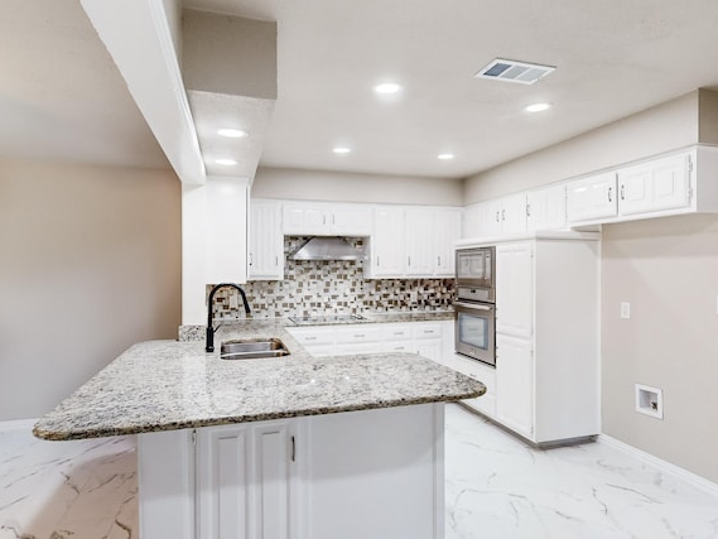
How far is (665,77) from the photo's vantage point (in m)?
2.37

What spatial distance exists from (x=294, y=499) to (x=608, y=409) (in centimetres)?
288

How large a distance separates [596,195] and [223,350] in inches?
115

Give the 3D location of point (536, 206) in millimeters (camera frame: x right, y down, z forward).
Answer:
(1562, -554, 3853)

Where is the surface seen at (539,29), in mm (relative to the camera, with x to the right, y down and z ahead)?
(777, -1032, 1889)

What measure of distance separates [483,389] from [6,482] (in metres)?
3.18

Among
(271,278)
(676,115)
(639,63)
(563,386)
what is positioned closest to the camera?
(639,63)

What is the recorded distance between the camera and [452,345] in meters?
4.60

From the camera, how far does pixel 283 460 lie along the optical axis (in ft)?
5.20

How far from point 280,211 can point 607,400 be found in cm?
333

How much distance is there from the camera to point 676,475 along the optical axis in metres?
2.89

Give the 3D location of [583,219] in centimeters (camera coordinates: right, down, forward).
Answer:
(171, -38, 333)

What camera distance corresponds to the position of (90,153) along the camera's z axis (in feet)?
12.0

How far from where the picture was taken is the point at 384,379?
1.76 meters

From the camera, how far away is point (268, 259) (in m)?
4.37

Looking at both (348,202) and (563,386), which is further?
(348,202)

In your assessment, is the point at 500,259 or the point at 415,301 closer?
the point at 500,259

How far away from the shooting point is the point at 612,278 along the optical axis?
341 centimetres

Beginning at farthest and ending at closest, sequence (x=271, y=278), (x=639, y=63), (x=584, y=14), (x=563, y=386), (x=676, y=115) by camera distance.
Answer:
(x=271, y=278), (x=563, y=386), (x=676, y=115), (x=639, y=63), (x=584, y=14)

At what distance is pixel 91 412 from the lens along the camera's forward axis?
4.62ft

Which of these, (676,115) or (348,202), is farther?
(348,202)

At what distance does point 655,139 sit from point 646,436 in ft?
6.70

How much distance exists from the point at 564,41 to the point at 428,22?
26.0 inches
